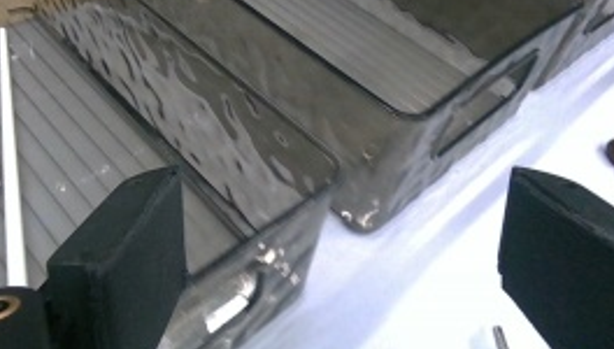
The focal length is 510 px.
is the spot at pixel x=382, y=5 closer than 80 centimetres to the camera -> Yes.
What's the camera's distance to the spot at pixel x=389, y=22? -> Around 36 centimetres.
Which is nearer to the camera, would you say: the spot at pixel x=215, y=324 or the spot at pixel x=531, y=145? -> The spot at pixel x=215, y=324.
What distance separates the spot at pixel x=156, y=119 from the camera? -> Around 25 centimetres.
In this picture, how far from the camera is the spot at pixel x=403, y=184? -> Around 22 centimetres.
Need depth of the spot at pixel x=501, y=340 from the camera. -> Around 21 centimetres.
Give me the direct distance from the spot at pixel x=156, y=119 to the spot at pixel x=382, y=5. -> Around 19 centimetres.
